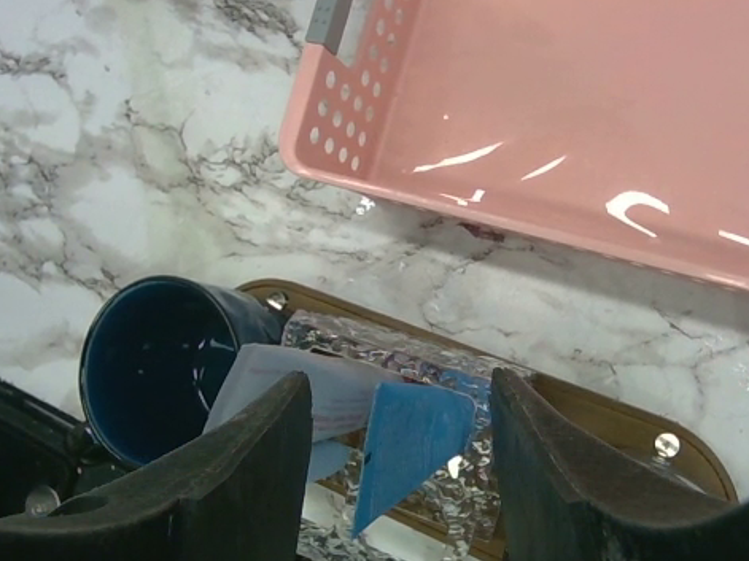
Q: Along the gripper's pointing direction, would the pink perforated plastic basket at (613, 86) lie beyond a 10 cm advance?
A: yes
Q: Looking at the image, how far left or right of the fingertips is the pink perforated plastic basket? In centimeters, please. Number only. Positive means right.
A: +11.0
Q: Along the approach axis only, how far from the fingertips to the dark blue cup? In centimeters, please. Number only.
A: 12.0
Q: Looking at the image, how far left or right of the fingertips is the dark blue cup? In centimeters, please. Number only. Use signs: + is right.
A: -13.0
